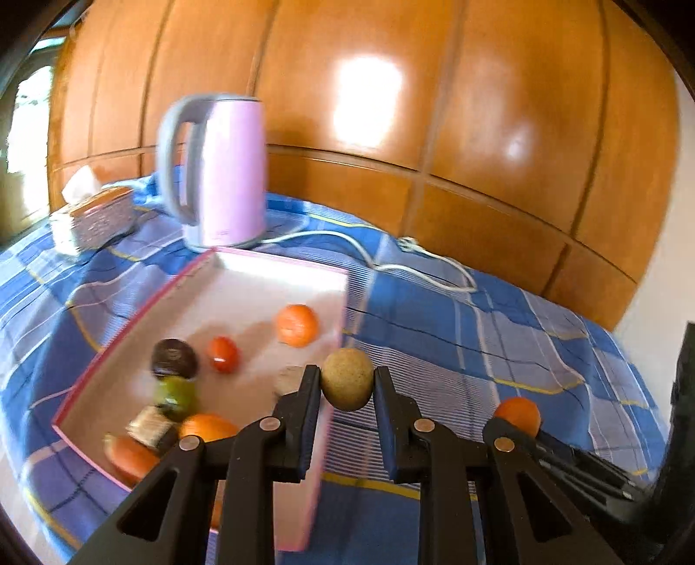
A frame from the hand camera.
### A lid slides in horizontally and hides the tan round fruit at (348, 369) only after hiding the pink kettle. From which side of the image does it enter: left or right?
left

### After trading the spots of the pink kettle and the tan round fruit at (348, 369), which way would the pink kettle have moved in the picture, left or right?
right

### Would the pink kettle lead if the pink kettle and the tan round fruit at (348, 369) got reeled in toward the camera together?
no

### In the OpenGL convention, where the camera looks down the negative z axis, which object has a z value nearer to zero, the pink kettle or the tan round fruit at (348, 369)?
the tan round fruit

